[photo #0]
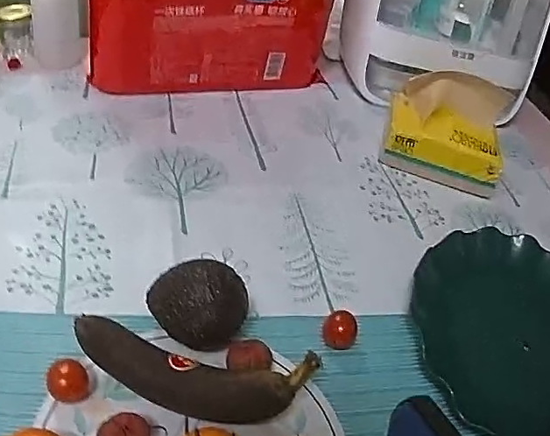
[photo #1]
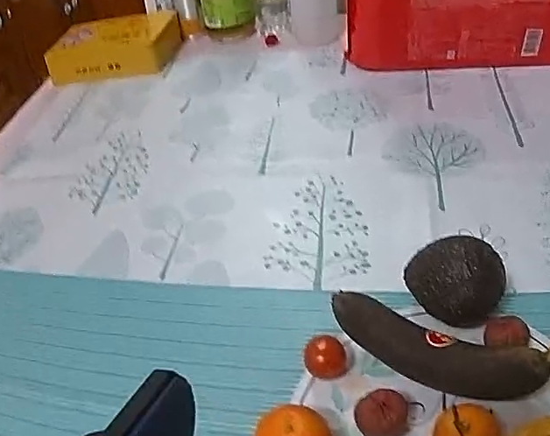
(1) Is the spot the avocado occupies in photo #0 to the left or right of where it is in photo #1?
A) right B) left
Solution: B) left
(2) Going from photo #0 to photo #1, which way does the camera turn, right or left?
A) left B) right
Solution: A) left
